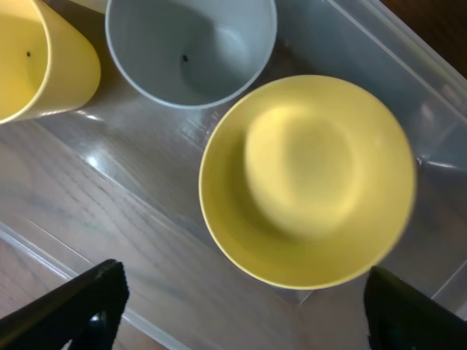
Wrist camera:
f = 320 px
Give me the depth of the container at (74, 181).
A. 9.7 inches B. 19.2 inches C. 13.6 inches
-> A
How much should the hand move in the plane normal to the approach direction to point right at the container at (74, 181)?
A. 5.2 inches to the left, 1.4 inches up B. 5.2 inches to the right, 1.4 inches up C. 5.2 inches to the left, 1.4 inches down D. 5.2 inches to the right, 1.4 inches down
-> C
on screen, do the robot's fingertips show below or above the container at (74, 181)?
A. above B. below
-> B
